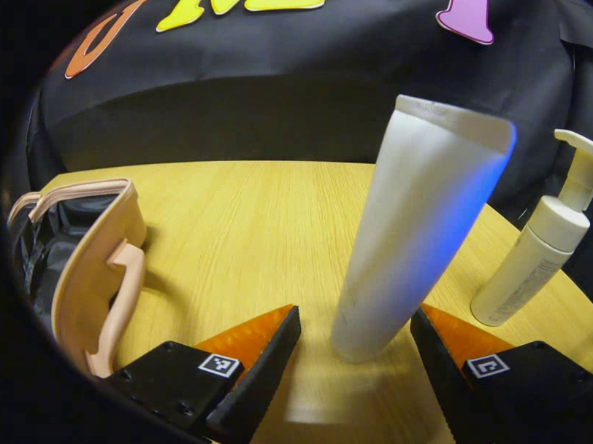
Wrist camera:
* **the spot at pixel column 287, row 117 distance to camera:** 34.0 centimetres
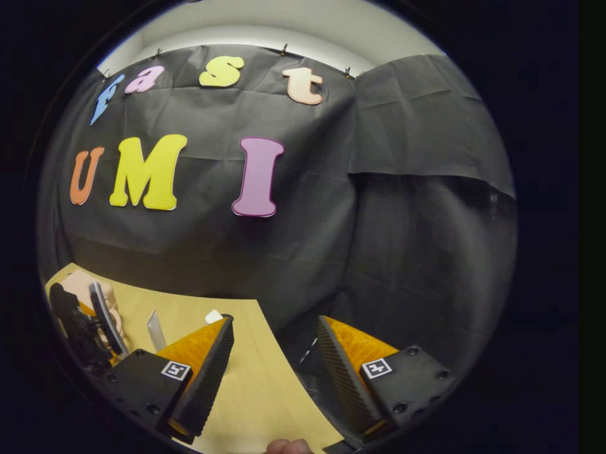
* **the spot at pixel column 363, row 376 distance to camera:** 6.1 centimetres
